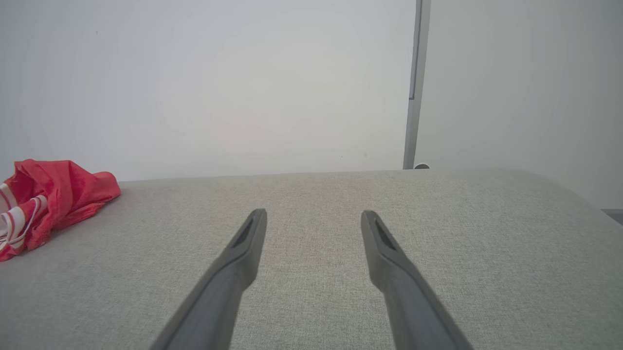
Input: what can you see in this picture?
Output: there's a crumpled red and white striped cloth, a grey textured surface, two gripper fingers, and a pale wall or panel with a grey vertical strip behind.
Input: Can you tell me which is farther away, point (147,171) or point (570,244)? Tell me briefly.
Output: That's point (147,171).
Input: Where along the depth axis is point (358,202), counting from the camera, in centimeters? Tell me briefly.
Output: 34.7 cm from the camera.
Input: is the garment near (46,199) more distant from the lens than point (348,129)
Return a boolean.
Output: false
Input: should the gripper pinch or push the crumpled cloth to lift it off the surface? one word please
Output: pinch
Input: point (293,75) or point (121,176) nearer to camera
Tell me briefly.
Output: Point (293,75) is closest.
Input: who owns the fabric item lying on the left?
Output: i can't tell who owns it from a photo.
